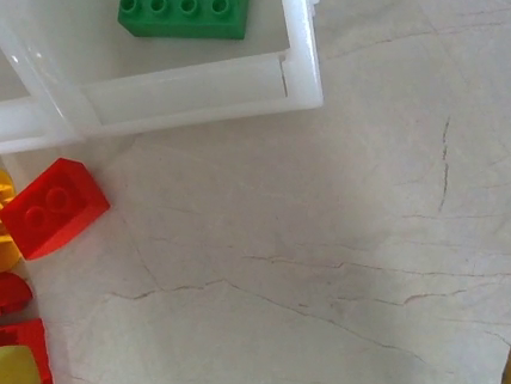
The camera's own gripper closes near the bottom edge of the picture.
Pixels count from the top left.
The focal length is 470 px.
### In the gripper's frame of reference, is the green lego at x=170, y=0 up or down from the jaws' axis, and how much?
Up by 55 millimetres.

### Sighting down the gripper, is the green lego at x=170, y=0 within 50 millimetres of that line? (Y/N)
N.

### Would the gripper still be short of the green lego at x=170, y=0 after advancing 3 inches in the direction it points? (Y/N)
Y.

